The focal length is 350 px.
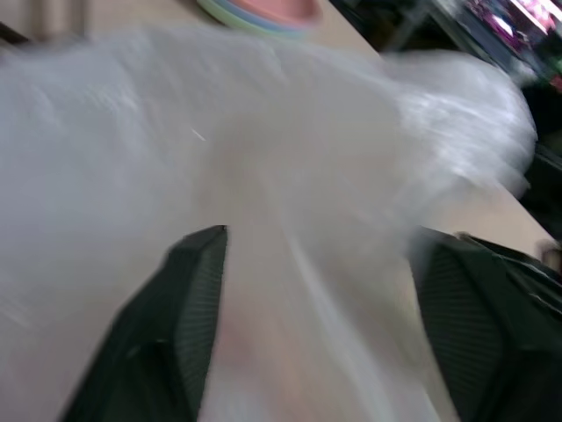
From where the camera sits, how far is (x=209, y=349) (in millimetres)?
77

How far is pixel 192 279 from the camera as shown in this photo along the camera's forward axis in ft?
0.226

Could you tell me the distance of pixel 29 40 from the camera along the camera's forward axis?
0.809 feet

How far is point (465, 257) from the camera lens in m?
0.076

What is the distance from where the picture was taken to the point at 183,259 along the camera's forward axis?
7.5cm

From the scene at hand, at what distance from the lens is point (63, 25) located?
276mm
